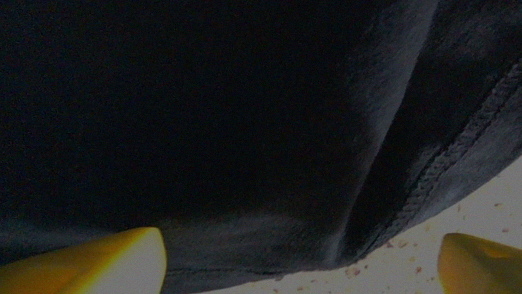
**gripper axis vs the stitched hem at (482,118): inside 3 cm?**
No

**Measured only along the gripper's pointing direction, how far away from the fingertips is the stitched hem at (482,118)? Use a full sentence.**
Along the tool axis, the stitched hem at (482,118) sits beyond the tool tip by 2.1 cm.

